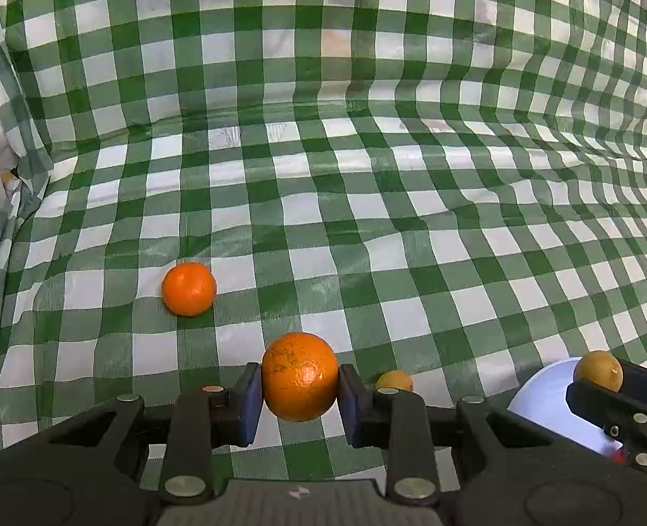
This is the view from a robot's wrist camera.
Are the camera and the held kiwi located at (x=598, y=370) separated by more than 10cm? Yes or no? Yes
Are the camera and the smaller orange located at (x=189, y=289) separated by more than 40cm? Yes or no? No
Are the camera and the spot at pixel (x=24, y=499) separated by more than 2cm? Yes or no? Yes
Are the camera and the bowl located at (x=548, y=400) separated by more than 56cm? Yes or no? No
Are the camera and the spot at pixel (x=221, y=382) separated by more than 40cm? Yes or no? No
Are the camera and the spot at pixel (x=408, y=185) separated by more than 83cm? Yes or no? No
